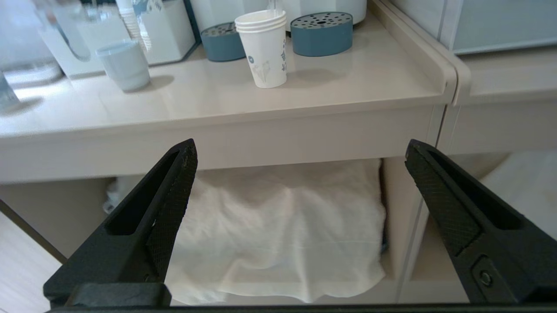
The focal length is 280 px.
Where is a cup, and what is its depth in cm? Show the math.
Location: (262, 24)
Edge pixels: (244, 49), (285, 48)
Size in the image = √((285 − 244)² + (49 − 48)²) = 41 px
True size ≈ 6.0 cm
Depth = focal length × true size ÷ size in the image = 280 × 6.0 ÷ 41 = 41.0 cm
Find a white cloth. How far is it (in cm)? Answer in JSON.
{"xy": [281, 231], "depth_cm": 68.0}
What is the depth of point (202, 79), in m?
0.518
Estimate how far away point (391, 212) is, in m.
0.644
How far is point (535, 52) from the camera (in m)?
0.412
